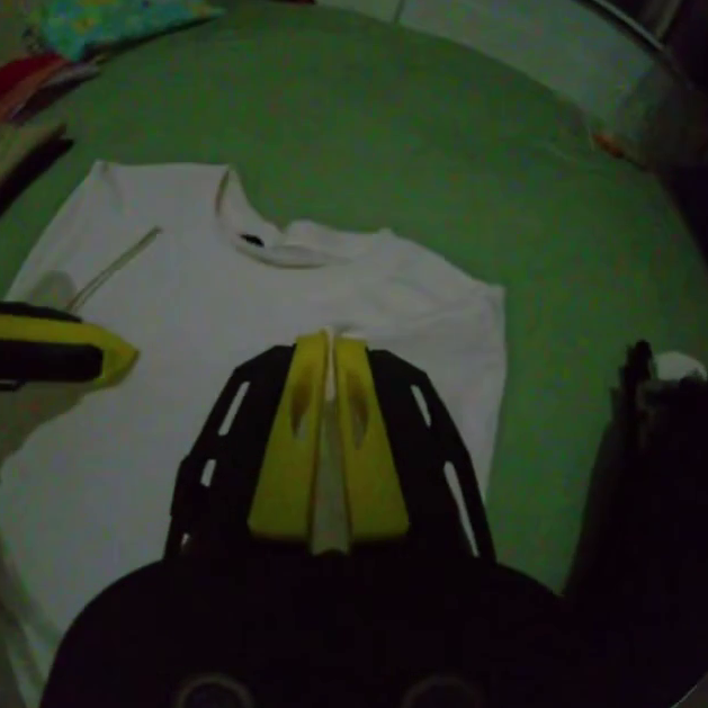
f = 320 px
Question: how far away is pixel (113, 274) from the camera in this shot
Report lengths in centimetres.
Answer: About 21.5 centimeters.

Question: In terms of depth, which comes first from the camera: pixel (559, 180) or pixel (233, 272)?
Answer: pixel (233, 272)

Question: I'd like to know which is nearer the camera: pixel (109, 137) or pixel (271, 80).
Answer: Should be pixel (109, 137).

